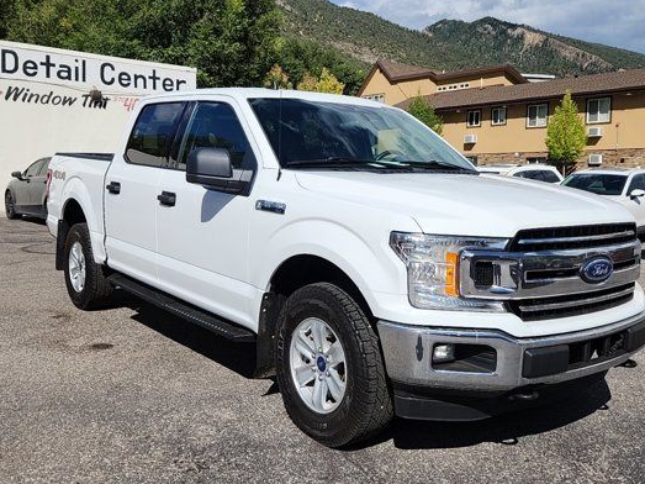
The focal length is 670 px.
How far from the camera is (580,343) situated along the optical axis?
323 cm

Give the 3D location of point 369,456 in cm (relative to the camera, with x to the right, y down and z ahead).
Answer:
(24, 110, 347)

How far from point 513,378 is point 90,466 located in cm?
207

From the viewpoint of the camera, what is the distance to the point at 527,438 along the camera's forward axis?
12.2ft

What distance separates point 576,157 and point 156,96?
106 feet

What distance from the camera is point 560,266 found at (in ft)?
10.4

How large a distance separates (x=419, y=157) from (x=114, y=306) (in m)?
3.66

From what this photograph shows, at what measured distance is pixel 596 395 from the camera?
4365mm

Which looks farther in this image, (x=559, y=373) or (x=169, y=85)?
(x=169, y=85)

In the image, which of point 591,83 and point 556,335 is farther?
point 591,83

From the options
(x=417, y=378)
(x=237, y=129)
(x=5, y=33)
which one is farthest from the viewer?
(x=5, y=33)

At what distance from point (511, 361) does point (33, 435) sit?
2534mm

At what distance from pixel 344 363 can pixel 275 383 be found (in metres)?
1.20

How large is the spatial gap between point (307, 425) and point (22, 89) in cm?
1700

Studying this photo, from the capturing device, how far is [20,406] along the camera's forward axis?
4.07m

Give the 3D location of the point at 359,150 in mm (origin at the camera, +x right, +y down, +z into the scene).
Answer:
(245, -606, 4375)

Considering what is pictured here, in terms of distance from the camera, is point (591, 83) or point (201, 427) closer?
point (201, 427)

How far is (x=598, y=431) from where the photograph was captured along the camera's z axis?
3.80 metres

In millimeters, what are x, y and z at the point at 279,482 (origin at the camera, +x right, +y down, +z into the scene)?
(-201, 1124, 3175)

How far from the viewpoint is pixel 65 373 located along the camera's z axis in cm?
468

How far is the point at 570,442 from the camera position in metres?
3.66

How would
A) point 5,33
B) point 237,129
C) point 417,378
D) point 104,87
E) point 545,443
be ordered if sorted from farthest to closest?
point 5,33 > point 104,87 > point 237,129 > point 545,443 > point 417,378

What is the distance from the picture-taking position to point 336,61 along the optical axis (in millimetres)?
76071
